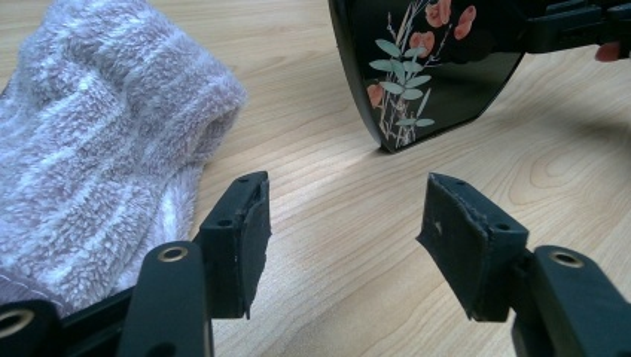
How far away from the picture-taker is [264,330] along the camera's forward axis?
127 millimetres

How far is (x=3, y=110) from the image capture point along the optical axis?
0.560 ft

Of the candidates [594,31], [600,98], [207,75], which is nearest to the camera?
[207,75]

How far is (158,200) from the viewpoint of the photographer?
147mm

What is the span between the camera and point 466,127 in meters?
0.256

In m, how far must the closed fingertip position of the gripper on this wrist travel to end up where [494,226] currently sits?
0.053

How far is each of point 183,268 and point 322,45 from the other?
314 millimetres

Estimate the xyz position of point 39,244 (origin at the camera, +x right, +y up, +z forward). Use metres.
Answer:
(-0.086, -0.020, 0.100)

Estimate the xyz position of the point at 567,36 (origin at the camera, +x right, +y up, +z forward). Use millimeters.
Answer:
(170, 97, 217)

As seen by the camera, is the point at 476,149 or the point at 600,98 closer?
the point at 476,149

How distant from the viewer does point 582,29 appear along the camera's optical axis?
21.2 cm

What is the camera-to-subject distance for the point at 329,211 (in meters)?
0.175

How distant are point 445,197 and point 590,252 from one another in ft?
0.501

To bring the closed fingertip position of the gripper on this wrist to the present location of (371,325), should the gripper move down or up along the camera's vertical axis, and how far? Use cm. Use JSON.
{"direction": "down", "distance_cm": 5.3}

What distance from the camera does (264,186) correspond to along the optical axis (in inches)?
3.71

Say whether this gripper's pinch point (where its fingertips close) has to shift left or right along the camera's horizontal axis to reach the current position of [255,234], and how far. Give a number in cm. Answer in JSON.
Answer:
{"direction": "left", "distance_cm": 2.5}

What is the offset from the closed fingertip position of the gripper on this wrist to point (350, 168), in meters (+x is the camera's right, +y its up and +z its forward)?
(0.012, 0.014, 0.089)

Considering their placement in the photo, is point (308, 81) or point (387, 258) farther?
point (308, 81)

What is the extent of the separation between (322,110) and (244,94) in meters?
0.093

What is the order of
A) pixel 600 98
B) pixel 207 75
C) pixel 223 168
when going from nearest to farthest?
pixel 207 75 → pixel 223 168 → pixel 600 98

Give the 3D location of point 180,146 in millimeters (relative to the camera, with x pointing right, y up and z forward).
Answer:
(-63, 15, 150)

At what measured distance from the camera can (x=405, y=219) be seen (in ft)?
0.584

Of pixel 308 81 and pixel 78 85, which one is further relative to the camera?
pixel 308 81

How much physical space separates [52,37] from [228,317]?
132mm

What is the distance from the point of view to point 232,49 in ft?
0.978

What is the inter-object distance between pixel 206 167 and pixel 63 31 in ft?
0.284

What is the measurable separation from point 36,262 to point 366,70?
15.4cm
